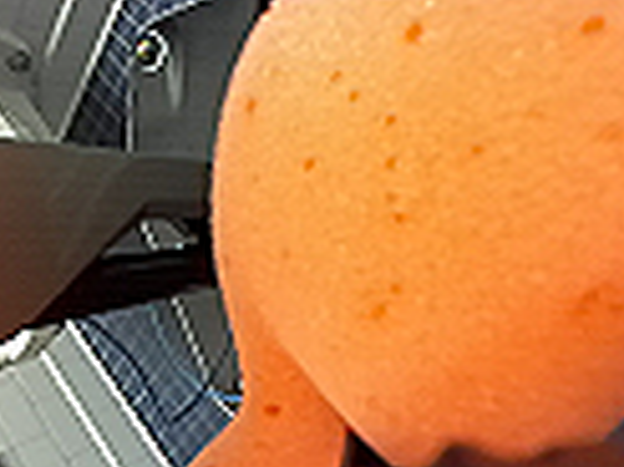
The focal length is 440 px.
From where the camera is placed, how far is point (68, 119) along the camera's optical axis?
1.182 metres

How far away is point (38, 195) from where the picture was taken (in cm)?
16.4

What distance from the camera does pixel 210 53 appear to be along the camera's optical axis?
57.5 centimetres

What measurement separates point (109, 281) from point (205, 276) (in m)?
0.056

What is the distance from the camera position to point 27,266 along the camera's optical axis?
6.34 inches

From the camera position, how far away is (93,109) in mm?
1115

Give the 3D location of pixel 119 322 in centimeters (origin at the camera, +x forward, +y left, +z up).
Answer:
(100.0, 43.4, -20.0)

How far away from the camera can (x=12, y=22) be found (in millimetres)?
970

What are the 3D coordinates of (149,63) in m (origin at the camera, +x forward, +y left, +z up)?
(0.616, 0.224, 0.235)

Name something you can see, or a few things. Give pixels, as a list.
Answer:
- sponge [474,210]

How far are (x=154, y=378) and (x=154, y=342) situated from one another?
7.9 cm

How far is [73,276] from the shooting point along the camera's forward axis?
17.8 centimetres

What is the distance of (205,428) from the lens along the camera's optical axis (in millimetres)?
892

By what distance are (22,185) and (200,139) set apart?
1.411 feet

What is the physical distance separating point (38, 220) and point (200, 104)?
0.448m
